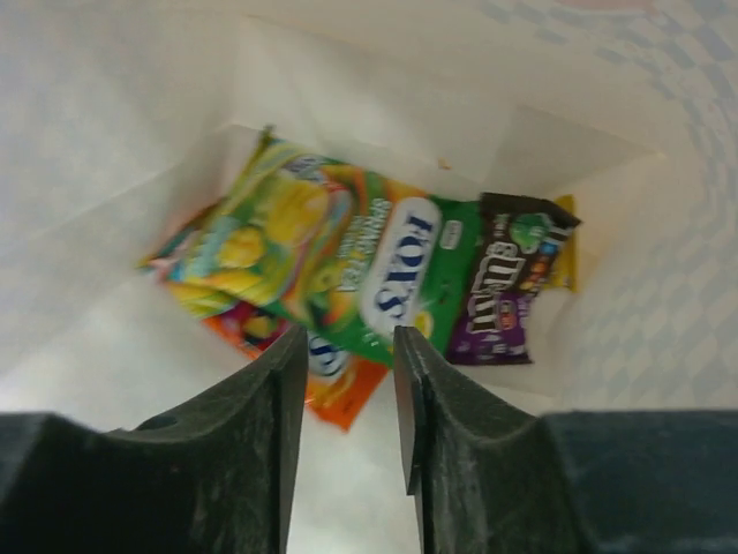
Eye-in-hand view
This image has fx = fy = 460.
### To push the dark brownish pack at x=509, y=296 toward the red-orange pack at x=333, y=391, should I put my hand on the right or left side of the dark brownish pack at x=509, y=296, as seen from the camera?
right

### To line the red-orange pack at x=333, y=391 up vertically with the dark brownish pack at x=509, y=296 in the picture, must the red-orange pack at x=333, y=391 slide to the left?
no

